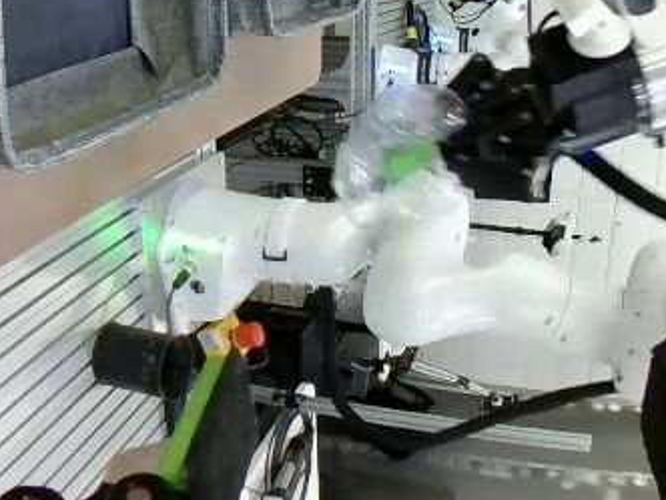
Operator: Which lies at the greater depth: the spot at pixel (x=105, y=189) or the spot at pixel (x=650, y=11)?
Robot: The spot at pixel (x=105, y=189).
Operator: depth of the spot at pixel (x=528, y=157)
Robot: 47.3 cm.
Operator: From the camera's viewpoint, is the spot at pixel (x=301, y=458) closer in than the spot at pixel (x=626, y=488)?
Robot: Yes.
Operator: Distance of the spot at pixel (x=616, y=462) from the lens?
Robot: 356.1 cm.
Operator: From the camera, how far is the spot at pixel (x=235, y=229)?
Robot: 95.1 cm.
